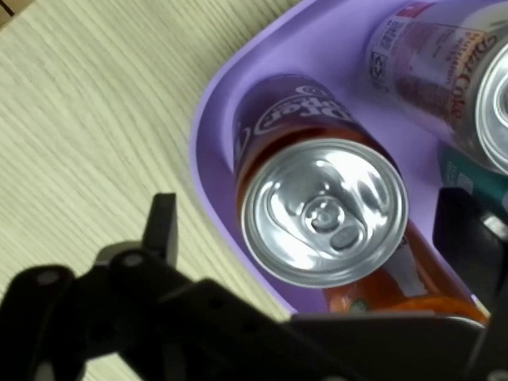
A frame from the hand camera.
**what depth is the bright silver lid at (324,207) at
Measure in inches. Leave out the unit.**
5.9

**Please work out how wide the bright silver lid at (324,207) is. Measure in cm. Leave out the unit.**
5.3

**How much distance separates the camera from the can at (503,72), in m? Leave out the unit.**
0.143

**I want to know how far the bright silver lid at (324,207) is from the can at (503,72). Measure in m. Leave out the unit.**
0.066

